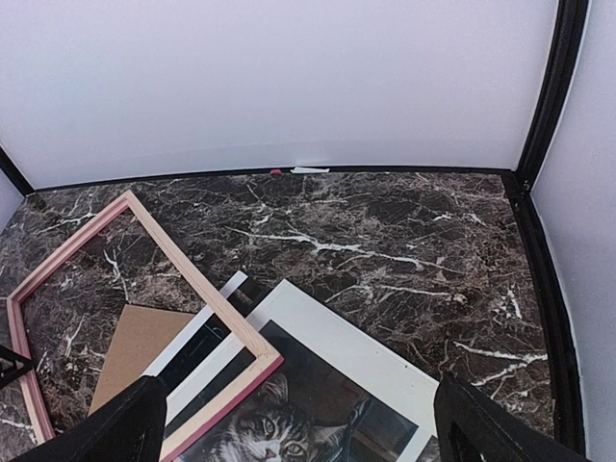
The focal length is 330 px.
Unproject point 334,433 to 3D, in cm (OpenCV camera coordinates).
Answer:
(3.4, 19.6, 27.8)

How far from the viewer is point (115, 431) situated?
64 mm

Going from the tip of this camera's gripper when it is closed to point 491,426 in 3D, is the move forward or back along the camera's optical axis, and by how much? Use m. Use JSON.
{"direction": "back", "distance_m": 0.032}

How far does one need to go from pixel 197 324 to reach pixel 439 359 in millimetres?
280

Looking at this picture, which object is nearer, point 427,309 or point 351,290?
point 427,309

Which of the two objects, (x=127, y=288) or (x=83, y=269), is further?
(x=83, y=269)

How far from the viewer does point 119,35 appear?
391mm

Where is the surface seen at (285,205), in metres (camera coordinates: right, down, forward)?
(-0.021, -0.039, 0.484)

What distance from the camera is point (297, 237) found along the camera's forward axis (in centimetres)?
44.4

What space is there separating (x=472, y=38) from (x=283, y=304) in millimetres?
418

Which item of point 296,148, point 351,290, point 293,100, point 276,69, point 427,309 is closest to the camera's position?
point 427,309

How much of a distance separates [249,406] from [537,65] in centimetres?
56.6

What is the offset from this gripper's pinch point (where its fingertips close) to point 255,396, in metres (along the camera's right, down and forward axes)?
(-0.046, 0.120, 0.221)

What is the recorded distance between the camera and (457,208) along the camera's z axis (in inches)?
16.88

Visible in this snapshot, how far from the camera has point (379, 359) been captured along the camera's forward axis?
32.1 centimetres

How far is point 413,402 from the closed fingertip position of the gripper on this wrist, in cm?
25.1

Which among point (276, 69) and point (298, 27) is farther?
point (276, 69)

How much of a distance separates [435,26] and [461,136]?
0.593 ft

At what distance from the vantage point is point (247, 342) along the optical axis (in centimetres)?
34.5

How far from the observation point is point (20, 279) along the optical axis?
489mm

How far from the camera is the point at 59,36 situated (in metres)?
0.386

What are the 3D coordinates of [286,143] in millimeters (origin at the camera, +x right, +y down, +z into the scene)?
(-21, -143, 521)

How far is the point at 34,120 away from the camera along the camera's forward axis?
53.6cm

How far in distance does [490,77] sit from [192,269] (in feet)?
1.601

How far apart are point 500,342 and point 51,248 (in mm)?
753

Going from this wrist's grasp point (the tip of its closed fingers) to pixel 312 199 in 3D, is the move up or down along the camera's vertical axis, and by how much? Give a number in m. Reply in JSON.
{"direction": "up", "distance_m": 0.099}

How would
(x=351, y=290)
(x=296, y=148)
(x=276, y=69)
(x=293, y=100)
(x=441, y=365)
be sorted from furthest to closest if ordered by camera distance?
(x=296, y=148)
(x=293, y=100)
(x=276, y=69)
(x=351, y=290)
(x=441, y=365)
